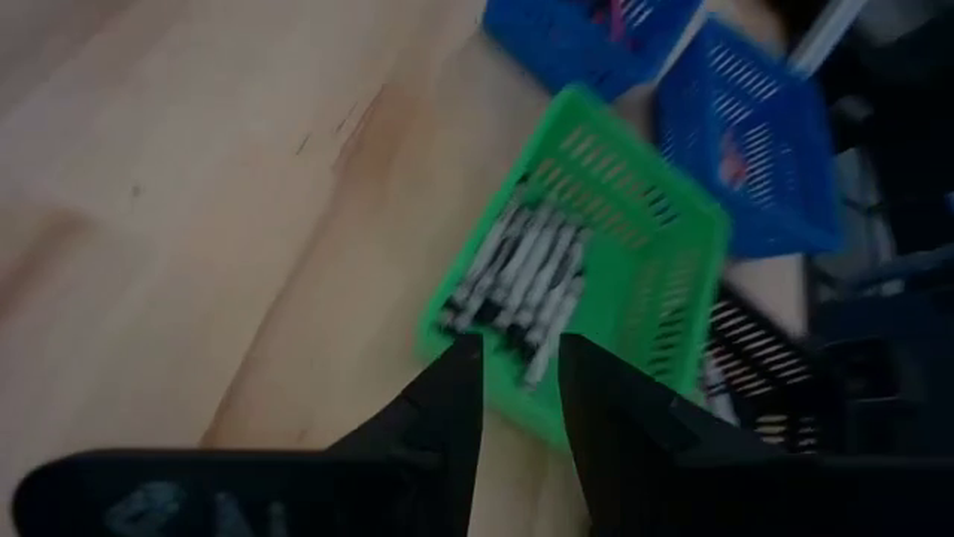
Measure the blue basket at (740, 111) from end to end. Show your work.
Actual size: about 16.1 cm
Opposite edges: (733, 31), (758, 257)
Apparent size = sqrt((758 - 733)^2 + (257 - 31)^2) = 227 px
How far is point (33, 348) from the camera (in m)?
0.157
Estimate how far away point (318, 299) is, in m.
0.203
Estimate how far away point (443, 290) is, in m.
0.167
